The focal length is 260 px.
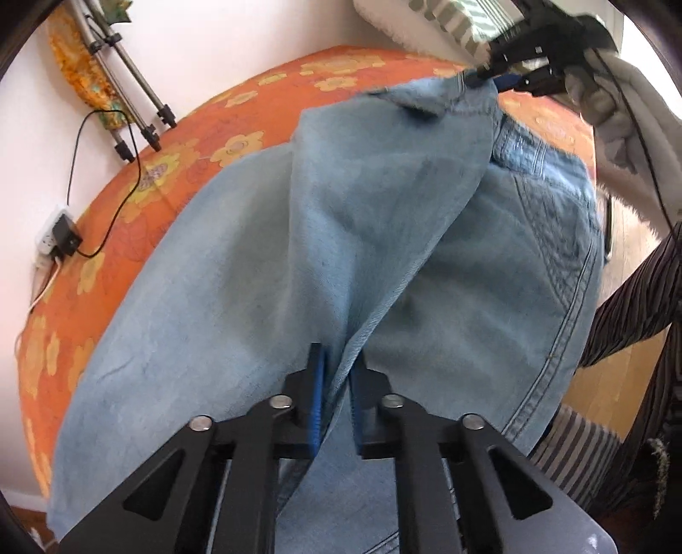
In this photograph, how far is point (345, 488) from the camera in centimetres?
9.5

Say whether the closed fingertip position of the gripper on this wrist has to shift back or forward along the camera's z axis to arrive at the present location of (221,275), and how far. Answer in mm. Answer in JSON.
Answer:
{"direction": "forward", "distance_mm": 31}

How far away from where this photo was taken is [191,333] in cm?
14.7

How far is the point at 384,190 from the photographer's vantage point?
6.10 inches

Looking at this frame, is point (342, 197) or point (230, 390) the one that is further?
point (342, 197)

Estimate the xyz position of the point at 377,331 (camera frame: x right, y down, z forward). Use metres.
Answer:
(0.019, 0.023, 0.127)

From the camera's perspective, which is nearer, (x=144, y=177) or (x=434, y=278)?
(x=434, y=278)

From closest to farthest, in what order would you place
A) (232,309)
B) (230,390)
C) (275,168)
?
(230,390)
(232,309)
(275,168)

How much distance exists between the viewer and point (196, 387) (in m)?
0.130

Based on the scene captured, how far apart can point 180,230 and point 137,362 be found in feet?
0.370

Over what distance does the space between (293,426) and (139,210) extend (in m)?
0.351

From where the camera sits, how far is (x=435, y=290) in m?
0.134

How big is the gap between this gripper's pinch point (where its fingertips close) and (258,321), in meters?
0.047

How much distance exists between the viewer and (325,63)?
1.455 ft

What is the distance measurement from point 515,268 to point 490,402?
0.249 ft

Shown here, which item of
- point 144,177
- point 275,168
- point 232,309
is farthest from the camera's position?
point 144,177

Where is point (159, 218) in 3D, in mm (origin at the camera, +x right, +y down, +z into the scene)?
(-203, -76, 243)

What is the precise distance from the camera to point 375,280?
0.133 metres

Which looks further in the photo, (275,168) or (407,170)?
(275,168)

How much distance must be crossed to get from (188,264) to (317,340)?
116 millimetres

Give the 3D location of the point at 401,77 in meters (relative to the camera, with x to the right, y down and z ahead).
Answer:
(0.110, -0.358, 0.340)

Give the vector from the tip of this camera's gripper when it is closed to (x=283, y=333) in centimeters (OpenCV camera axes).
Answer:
(-2.8, -1.0, 0.1)

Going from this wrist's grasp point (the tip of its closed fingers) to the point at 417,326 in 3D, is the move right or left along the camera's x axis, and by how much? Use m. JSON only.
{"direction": "right", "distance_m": 0.040}

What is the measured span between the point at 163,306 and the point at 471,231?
209 millimetres

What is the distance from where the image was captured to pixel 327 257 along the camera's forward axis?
0.133 meters

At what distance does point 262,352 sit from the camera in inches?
5.18

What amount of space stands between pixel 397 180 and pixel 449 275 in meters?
0.070
